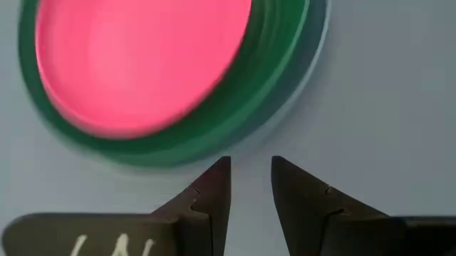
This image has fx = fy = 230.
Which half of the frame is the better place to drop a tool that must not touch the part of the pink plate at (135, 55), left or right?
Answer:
right
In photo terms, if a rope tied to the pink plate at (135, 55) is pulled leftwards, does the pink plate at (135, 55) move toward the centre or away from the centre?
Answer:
away from the centre
